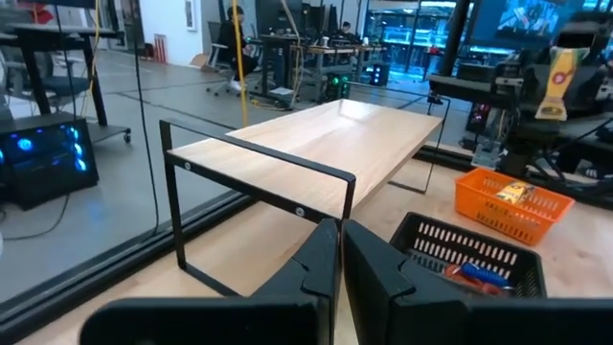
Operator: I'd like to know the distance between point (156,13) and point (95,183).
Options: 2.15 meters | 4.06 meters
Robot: 4.06 meters
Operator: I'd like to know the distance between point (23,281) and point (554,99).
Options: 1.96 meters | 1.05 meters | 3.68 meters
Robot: 1.96 meters
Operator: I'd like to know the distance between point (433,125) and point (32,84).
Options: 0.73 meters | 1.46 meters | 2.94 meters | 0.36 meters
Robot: 2.94 meters
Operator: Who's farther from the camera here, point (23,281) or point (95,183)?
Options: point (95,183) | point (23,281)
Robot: point (95,183)
